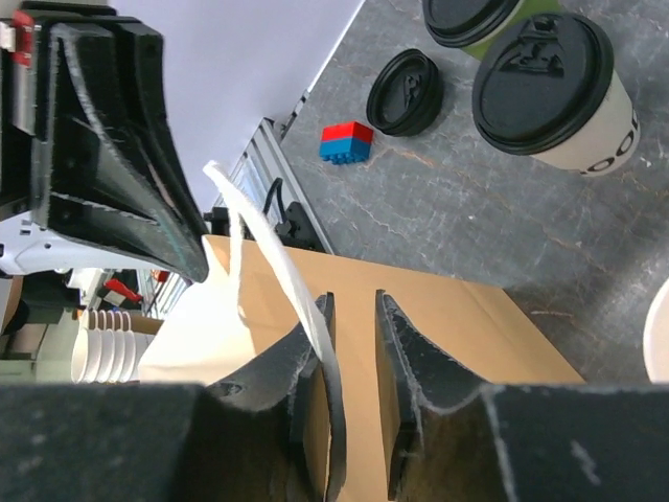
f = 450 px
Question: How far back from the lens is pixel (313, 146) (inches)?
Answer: Estimated at 26.0 inches.

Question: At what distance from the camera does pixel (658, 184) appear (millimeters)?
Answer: About 309 millimeters from the camera.

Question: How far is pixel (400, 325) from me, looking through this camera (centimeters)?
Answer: Roughly 11.2 centimeters.

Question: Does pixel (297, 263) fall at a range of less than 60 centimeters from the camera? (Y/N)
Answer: Y.

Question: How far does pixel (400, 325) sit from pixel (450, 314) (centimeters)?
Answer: Estimated: 19.8 centimeters.

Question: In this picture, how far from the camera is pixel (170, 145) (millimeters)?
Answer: Pixel (170, 145) sits about 235 millimeters away.

